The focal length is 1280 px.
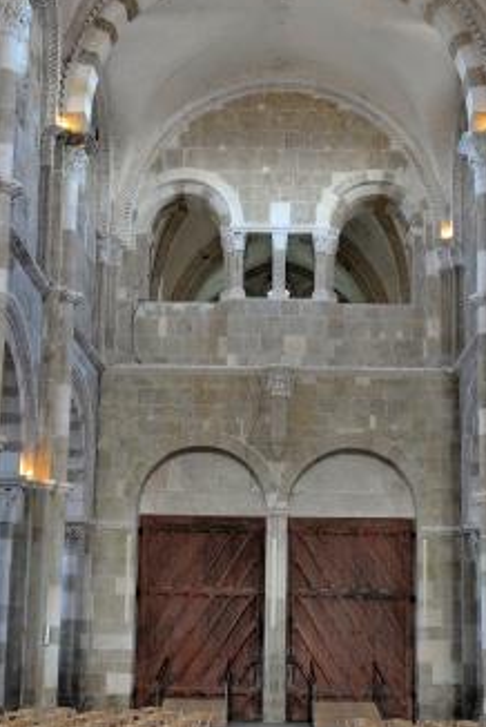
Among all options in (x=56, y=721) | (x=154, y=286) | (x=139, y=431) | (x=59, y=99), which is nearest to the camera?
(x=56, y=721)

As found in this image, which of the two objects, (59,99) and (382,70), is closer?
(59,99)

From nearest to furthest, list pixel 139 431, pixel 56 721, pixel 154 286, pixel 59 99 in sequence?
1. pixel 56 721
2. pixel 59 99
3. pixel 139 431
4. pixel 154 286

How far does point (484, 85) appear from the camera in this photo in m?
23.8

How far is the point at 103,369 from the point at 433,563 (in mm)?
8182

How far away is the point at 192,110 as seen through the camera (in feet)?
97.4

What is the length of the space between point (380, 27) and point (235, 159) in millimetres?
4560

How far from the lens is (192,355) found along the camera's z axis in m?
28.1

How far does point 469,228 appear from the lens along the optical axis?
2693 cm

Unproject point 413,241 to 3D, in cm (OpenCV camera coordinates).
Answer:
(389, -277, 2922)

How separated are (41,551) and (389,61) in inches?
531

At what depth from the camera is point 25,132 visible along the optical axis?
70.9 feet

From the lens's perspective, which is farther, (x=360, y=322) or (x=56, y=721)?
(x=360, y=322)

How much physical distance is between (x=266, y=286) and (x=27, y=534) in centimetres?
1618

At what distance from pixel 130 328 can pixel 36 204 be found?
6.22 metres

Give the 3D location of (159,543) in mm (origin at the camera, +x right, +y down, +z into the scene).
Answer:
(-1805, 3878, 27534)

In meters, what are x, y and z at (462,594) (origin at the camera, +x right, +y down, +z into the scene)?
(4.57, 4.81, 26.45)

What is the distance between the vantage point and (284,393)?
2719cm

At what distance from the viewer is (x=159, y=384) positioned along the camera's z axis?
91.5ft

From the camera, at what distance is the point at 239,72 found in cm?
2951

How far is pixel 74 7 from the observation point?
23.8 metres

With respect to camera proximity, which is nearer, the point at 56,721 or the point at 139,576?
the point at 56,721

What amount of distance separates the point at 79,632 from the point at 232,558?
362 centimetres
